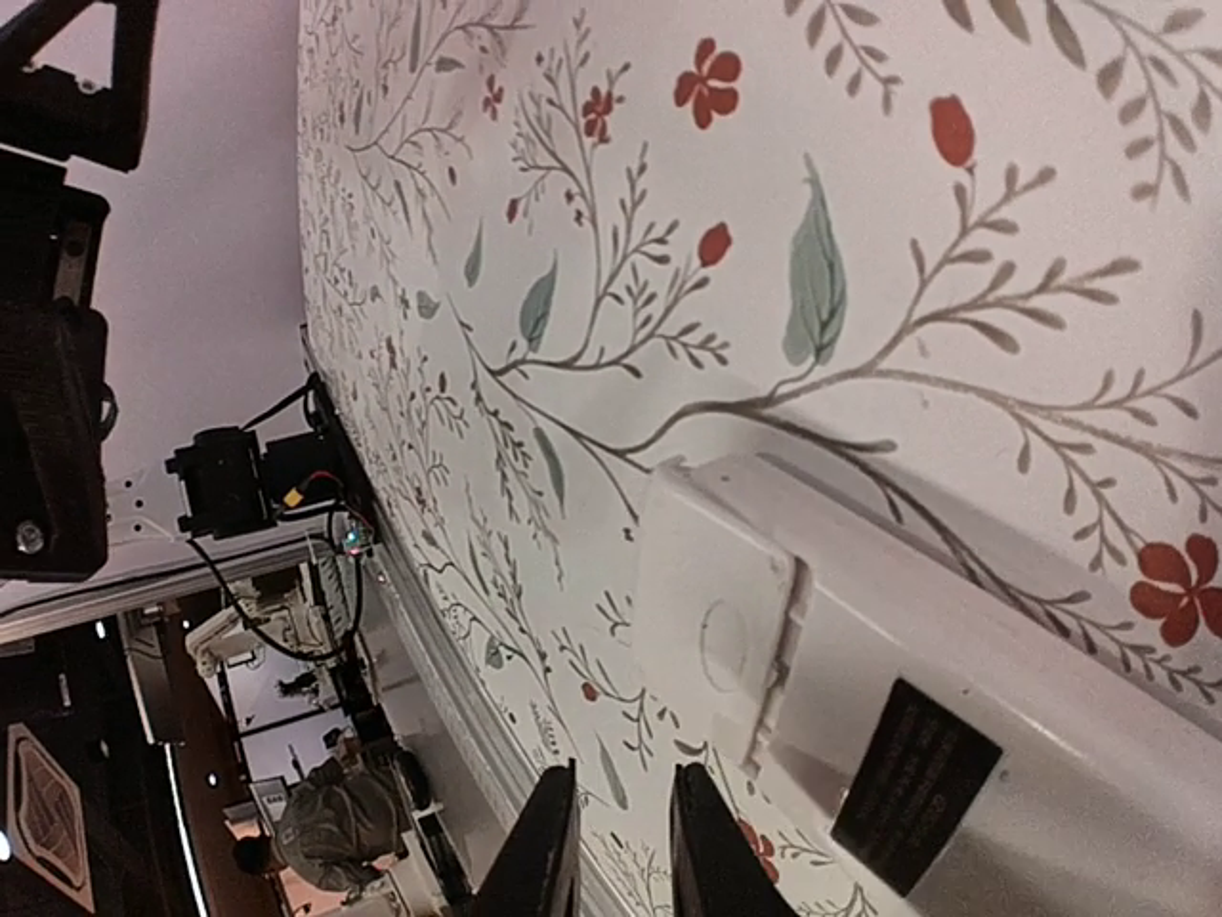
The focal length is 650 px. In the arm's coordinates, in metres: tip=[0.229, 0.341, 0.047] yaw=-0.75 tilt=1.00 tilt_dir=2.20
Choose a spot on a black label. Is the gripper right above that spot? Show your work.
Black label: at (927, 765)
Spot straight below the gripper: (734, 735)
Offset right in the image ≈ 0.037 m
Offset up in the image ≈ 0.018 m (measured in the arm's xy plane; from this camera angle, the point appears below the landing spot)
Image right, in the arm's axes = (cos(yaw), sin(yaw)) = (cos(-0.75), sin(-0.75)) = (0.732, -0.682)
Image up, in the arm's axes = (-sin(yaw), cos(yaw)) = (0.682, 0.732)
Move = offset right * image right + offset up * image up = 0.037 * (0.732, -0.682) + 0.018 * (0.682, 0.732) = (0.039, -0.012) m
New position = tip + move = (0.229, 0.341) + (0.039, -0.012) = (0.268, 0.329) m
Distance to move = sqrt(0.039^2 + (-0.012)^2) = 0.041 m
Lined up (within 0.02 m)? 0.041 >= 0.02, so no
